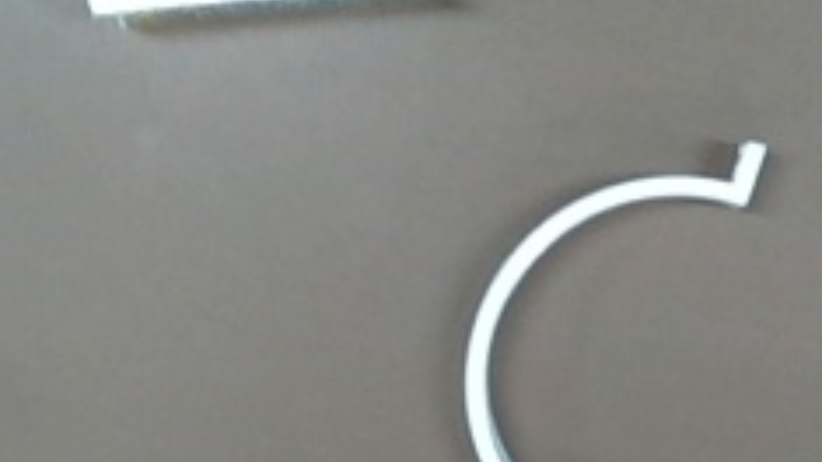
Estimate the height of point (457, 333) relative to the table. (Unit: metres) 0.000
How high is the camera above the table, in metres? 0.561
